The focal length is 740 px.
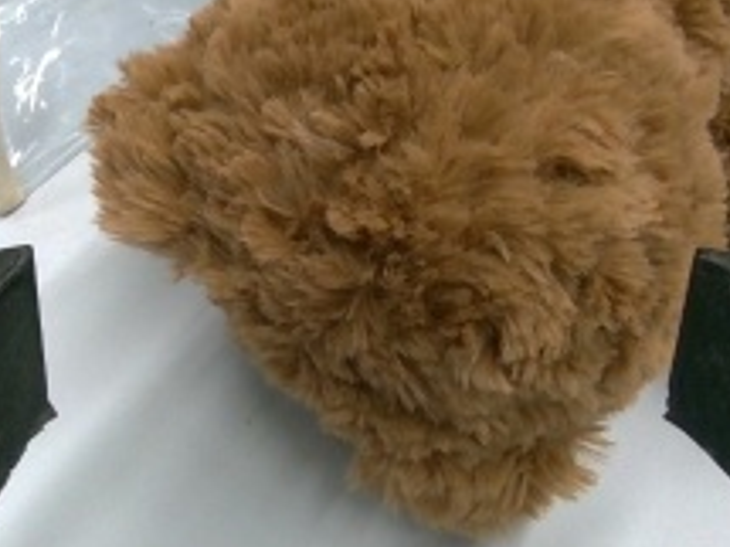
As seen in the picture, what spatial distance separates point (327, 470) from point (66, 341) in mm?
91

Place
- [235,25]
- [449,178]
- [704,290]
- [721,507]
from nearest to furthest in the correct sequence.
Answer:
1. [704,290]
2. [449,178]
3. [235,25]
4. [721,507]

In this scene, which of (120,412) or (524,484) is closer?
(524,484)

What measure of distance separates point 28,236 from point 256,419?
108mm

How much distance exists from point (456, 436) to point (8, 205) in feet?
0.593

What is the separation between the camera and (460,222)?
0.435 feet

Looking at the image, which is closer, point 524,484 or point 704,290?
point 704,290

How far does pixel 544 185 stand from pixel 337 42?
4.8 cm

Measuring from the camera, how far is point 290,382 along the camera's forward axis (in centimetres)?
17.0

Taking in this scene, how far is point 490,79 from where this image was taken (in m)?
0.134

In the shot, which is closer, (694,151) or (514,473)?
(694,151)

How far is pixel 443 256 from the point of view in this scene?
0.136m

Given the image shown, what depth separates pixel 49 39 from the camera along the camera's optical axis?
1.029 feet

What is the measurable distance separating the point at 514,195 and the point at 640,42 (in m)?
0.041

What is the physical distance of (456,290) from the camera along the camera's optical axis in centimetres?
13.8

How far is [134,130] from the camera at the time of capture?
0.548 ft

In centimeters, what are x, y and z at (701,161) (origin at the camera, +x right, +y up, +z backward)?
(6.7, 2.3, -15.4)

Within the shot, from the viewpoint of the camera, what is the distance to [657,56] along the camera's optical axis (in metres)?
0.145

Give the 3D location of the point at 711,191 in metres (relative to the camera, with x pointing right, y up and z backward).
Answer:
(0.070, 0.017, -0.158)

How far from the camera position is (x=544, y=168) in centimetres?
13.7

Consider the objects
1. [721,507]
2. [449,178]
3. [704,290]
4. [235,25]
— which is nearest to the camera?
[704,290]

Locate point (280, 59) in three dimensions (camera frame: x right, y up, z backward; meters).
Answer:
(-0.017, 0.043, -0.146)

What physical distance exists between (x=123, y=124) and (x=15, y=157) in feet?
0.419
